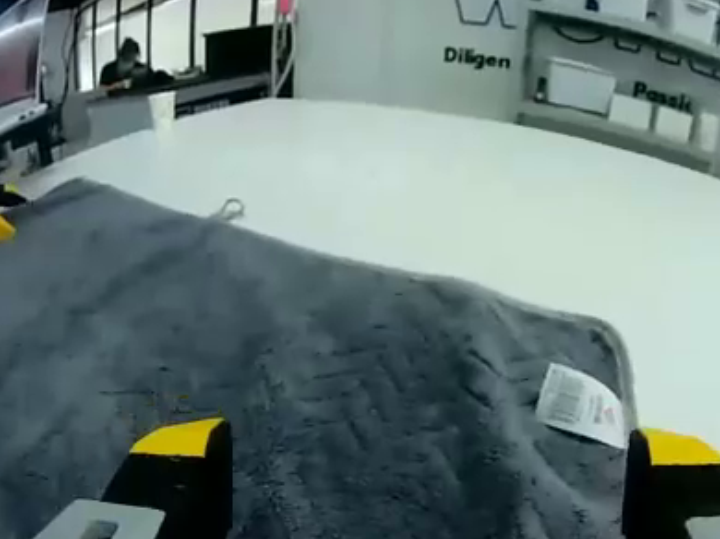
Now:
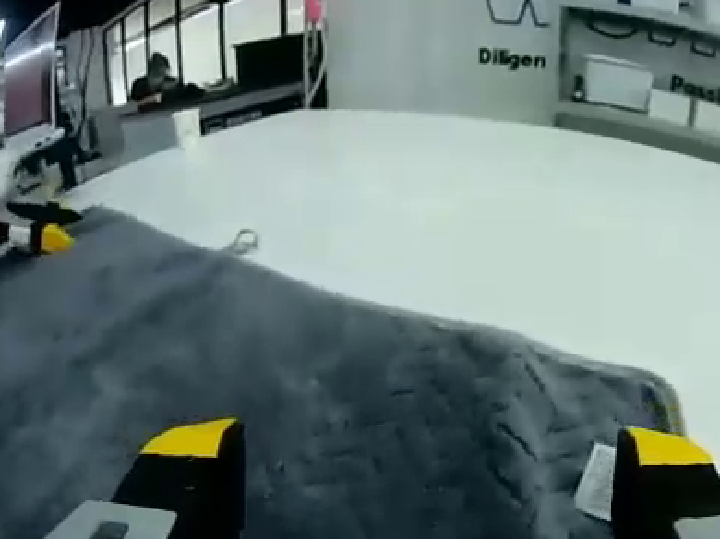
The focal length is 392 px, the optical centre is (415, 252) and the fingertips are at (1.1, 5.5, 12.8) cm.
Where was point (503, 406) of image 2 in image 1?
[471, 336]
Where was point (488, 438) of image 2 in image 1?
[459, 363]
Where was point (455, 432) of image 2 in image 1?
[430, 359]
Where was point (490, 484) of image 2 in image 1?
[463, 399]
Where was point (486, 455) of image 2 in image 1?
[458, 375]
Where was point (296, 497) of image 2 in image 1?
[292, 410]
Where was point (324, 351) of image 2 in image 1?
[311, 296]
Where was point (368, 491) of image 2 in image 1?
[356, 405]
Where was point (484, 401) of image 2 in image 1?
[454, 336]
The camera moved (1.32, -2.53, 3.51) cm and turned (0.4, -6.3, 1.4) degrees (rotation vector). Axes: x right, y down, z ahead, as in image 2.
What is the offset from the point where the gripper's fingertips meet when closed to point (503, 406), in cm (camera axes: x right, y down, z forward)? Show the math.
Match in image 1: (471, 336)
Lens distortion: too large to triangulate
Depth ≈ 17.9 cm
Right of the camera ≈ 4.3 cm
Down from the camera ≈ 7.6 cm
From the fingertips = (right, down, depth) - fingertips = (4.3, 7.6, 17.9) - (1.1, 5.5, 12.8) = (3.2, 2.1, 5.1) cm
Between the fingers? no
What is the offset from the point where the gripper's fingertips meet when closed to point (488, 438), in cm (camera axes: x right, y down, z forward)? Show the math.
Match in image 1: (459, 363)
Lens distortion: too large to triangulate
Depth ≈ 16.2 cm
Right of the camera ≈ 3.3 cm
Down from the camera ≈ 8.5 cm
From the fingertips = (right, down, depth) - fingertips = (3.3, 8.5, 16.2) - (1.1, 5.5, 12.8) = (2.2, 3.0, 3.4) cm
Between the fingers? no
